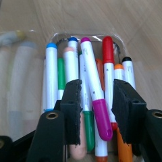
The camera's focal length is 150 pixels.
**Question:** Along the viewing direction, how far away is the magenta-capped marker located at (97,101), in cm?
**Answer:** 17.8 cm

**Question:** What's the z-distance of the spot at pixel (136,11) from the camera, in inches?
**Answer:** 10.4 in

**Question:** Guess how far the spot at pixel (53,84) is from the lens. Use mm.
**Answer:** 178 mm

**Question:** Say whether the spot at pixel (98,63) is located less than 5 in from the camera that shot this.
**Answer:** No

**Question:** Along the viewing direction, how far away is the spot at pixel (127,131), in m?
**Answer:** 0.076 m

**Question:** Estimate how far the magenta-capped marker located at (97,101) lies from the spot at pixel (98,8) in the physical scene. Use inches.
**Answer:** 6.8 in

